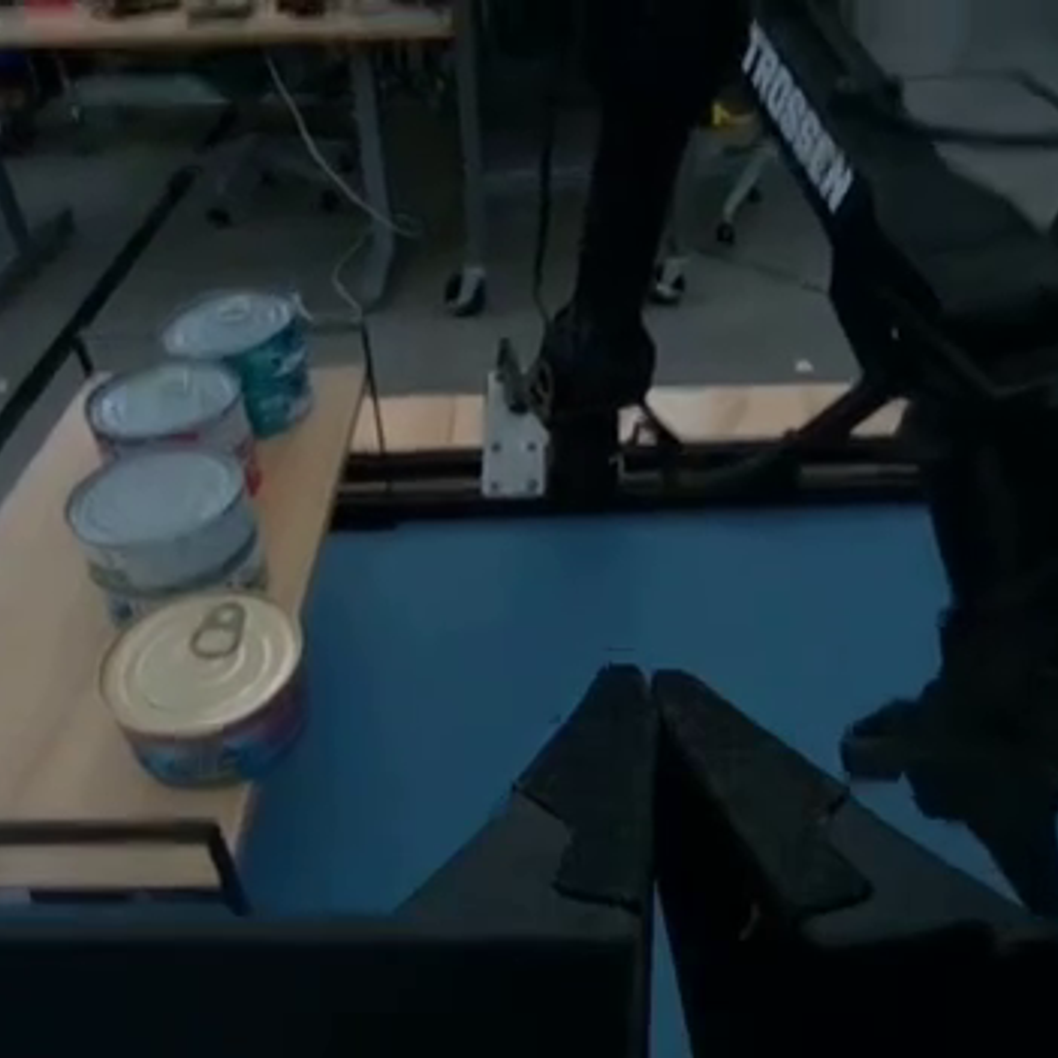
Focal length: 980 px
- Check this for me: is the lid at pixel (203, 661) narrower than 20 centimeters?
- yep
- For the lid at pixel (203, 661) to reach the silver-lidded tin at pixel (170, 405), which vertical direction in the image does it need to move?
- up
- To be centred horizontally in the shot, must the lid at pixel (203, 661) move to the right or to the left?
- right
- Which way must the silver-lidded tin at pixel (170, 405) move to be centred horizontally in the photo, right or left?
- right
